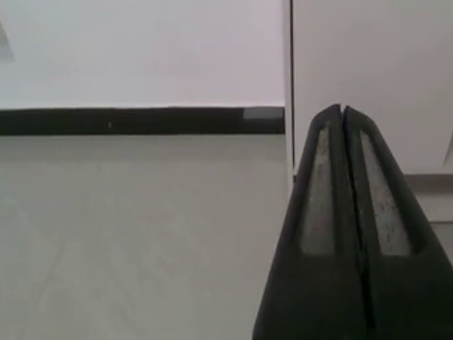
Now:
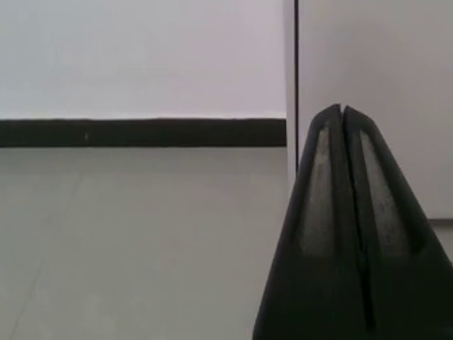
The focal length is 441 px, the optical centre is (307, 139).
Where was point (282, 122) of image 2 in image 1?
[280, 111]
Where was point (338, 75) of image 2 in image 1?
[325, 38]
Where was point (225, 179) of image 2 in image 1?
[231, 158]
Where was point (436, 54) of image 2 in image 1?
[397, 20]
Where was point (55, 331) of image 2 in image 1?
[87, 277]
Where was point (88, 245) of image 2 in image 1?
[113, 211]
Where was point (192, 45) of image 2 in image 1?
[206, 39]
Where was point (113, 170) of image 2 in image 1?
[133, 152]
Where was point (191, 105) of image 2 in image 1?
[203, 94]
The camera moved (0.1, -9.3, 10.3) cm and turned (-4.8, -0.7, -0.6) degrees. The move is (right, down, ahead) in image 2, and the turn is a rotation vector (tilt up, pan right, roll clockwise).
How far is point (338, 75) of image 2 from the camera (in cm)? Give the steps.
Same point in image 1: (325, 38)
Lens distortion: small
Corrected for the turn = (325, 38) rotated by (4.8, 0.7, 0.6) degrees = (332, -2)
Disparity in y = -2 - 75 = -77 px
Pixels from centre = -2 - 139 = -141 px
Depth = (focal length · move down - pixels from centre · move ahead) / disparity = (441 · (-9.3) - (-141) · 10.3) / (-77) = (-4101.3 - (-1452.3)) / (-77) = -2649 / (-77) = 34.4 cm
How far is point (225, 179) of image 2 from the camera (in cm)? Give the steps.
Same point in image 1: (231, 158)
Lens distortion: small
Corrected for the turn = (231, 158) rotated by (4.8, 0.7, 0.6) degrees = (237, 120)
Disparity in y = 120 - 179 = -59 px
Pixels from centre = 120 - 139 = -19 px
Depth = (focal length · move down - pixels from centre · move ahead) / disparity = (441 · (-9.3) - (-19) · 10.3) / (-59) = (-4101.3 - (-195.7)) / (-59) = -3905.6 / (-59) = 66.2 cm
